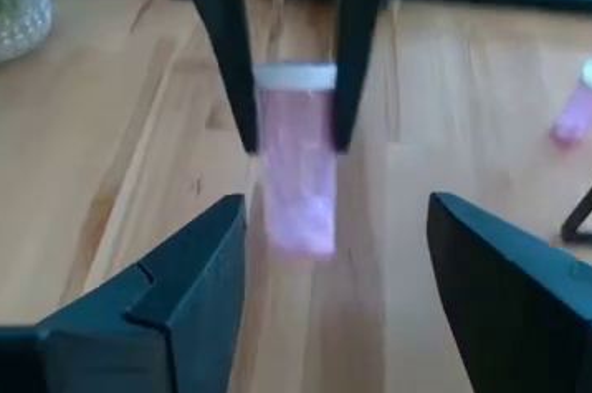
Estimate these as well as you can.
**Specify the displacement of the fingertips to the pink bottle near 296,83, resolved along the gripper's left-right, up-down and forward-back axes. [mm]**
11 to the left, 10 up and 61 forward

